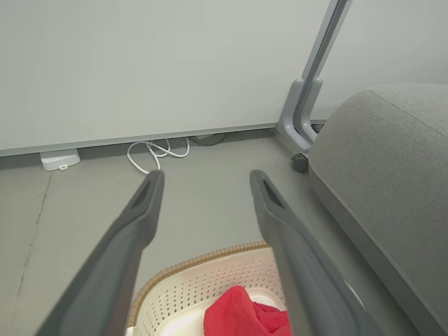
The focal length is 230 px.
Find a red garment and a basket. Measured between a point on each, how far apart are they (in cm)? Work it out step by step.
Red garment: pixel (242, 318), depth ≈ 34.7 cm
Basket: pixel (182, 290), depth ≈ 35.0 cm
Gap in the image plane ≈ 10.2 cm
Depth gap = 35.0 − 34.7 = 0.3 cm
Total distance = √(gap in the image plane² + depth gap²) = √(10.2² + 0.3²) = 10.2 cm
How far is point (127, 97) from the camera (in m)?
0.565
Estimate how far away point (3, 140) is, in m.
0.529
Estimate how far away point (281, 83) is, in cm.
69.7
